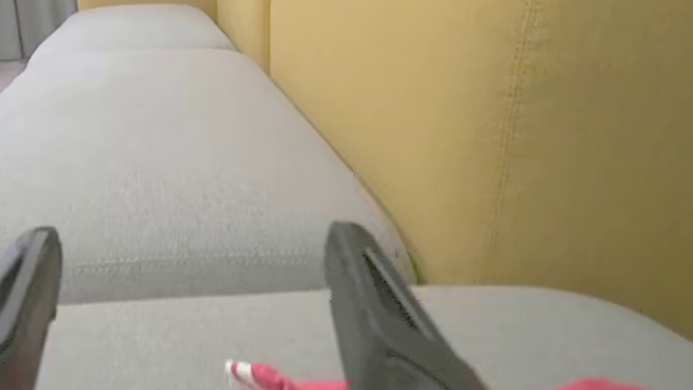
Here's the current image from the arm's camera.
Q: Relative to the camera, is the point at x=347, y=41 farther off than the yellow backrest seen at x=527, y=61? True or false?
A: True.
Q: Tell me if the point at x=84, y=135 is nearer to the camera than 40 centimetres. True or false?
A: False.
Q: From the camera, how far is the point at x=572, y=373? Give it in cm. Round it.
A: ~40 centimetres.
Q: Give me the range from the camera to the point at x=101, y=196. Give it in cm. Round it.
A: ~62 centimetres.
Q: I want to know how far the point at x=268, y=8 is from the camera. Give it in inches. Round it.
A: ~63 inches.
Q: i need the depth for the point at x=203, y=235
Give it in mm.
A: ~590 millimetres.
